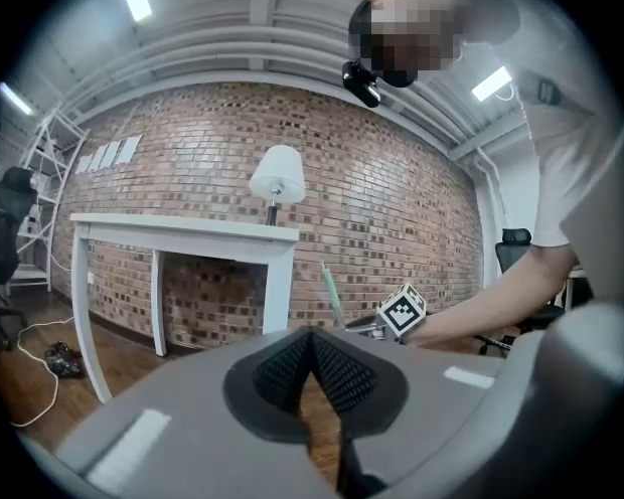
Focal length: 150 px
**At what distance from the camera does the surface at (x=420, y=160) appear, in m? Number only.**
1.369

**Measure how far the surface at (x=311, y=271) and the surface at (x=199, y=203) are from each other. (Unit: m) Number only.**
0.836

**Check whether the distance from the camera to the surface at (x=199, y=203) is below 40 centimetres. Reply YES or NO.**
NO

